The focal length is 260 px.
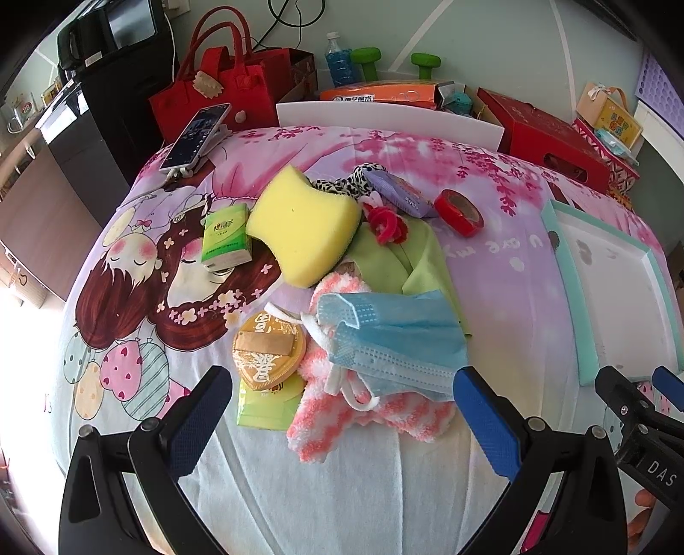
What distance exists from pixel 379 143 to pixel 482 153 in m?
0.172

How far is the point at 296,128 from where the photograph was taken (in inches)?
14.85

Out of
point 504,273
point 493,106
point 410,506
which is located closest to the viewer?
point 410,506

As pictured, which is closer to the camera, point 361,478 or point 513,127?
point 361,478

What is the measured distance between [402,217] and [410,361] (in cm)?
12.2

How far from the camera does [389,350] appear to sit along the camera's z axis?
13.3cm

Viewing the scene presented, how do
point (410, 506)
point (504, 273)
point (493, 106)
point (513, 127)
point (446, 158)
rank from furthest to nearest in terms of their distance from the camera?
point (493, 106)
point (513, 127)
point (446, 158)
point (504, 273)
point (410, 506)

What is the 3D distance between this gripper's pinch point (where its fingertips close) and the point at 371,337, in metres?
0.021

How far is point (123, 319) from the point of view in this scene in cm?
20.7

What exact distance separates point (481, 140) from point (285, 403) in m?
0.489

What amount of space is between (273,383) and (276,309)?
0.046 meters

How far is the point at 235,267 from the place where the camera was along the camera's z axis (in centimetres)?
23.6

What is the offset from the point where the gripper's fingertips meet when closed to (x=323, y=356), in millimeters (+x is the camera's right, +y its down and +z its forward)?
(-9, 0, 15)

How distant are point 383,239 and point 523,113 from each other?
0.572 m

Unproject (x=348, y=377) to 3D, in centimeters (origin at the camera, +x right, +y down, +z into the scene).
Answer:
(0.4, 4.3, 13.0)

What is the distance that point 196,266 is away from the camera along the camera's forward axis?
23.6 centimetres

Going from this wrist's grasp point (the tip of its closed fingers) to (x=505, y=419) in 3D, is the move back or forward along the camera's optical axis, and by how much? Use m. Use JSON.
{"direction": "back", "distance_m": 0.064}

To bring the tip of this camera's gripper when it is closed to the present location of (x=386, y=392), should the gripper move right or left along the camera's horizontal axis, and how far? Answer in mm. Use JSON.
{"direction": "right", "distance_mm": 23}

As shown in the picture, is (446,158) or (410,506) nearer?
(410,506)

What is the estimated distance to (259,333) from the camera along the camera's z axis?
157 millimetres

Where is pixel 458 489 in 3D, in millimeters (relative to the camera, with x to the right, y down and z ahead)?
(84, 140, 135)

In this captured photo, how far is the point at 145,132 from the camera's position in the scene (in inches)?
15.49

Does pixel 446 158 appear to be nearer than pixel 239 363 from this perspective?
No

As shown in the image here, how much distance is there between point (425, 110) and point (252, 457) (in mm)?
507

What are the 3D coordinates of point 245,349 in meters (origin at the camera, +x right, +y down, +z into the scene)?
(-0.060, 0.035, 0.155)

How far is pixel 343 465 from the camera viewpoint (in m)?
0.151

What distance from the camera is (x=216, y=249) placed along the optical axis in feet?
0.716
